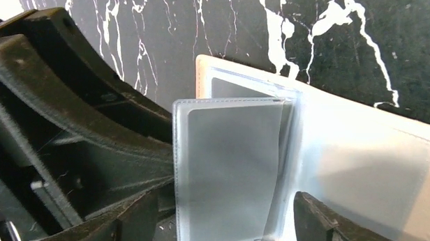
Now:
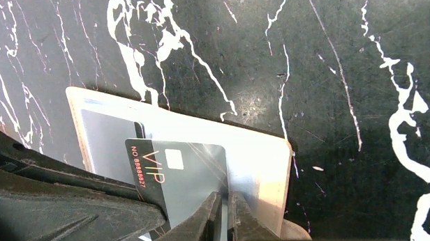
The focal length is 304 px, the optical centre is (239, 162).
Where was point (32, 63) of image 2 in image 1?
[156, 21]
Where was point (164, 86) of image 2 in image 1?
[310, 62]
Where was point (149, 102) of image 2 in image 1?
[286, 76]
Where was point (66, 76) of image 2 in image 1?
[192, 38]
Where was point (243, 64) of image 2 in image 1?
[429, 51]
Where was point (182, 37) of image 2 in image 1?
[353, 12]
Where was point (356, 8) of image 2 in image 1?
out of view
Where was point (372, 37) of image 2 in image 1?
out of view
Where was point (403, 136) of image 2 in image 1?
out of view
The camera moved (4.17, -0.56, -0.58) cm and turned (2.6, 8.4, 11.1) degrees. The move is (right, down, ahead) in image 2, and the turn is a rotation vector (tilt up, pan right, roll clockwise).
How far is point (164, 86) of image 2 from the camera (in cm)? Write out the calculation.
Match in image 1: (310, 62)
Lens distortion: small
Corrected for the turn = (310, 62) rotated by (-2.6, -8.4, -11.1) degrees = (245, 72)
Disparity in x = 245 − 164 = 81 px
Pixels from centre = 245 − 239 = 6 px
Depth = (focal length × move right − pixels from centre × move ahead) ÷ disparity = (304 × 4.17 − 6 × (-0.58)) ÷ 81 = (1267.68 − (-3.48)) ÷ 81 = 1271.16 ÷ 81 = 15.7 cm
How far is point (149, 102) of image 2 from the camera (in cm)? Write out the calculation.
Match in image 1: (286, 76)
Lens distortion: small
Corrected for the turn = (286, 76) rotated by (-2.6, -8.4, -11.1) degrees = (225, 88)
Disparity in x = 225 − 149 = 76 px
Pixels from centre = 225 − 239 = -14 px
Depth = (focal length × move right − pixels from centre × move ahead) ÷ disparity = (304 × 4.17 − (-14) × (-0.58)) ÷ 76 = (1267.68 − 8.12) ÷ 76 = 1259.56 ÷ 76 = 16.6 cm
